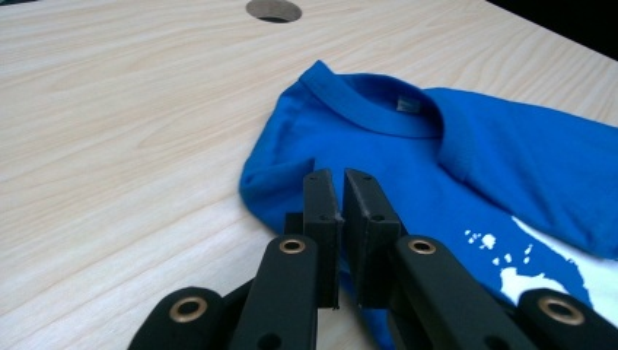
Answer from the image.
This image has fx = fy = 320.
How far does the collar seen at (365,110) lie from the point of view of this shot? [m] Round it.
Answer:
0.19 metres
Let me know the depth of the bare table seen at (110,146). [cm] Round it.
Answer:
16 centimetres
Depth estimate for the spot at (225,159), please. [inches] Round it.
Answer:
6 inches
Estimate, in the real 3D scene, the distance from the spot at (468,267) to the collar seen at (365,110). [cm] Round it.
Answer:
10 centimetres
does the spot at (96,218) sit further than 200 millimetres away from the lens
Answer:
no
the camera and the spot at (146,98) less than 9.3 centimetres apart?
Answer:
no
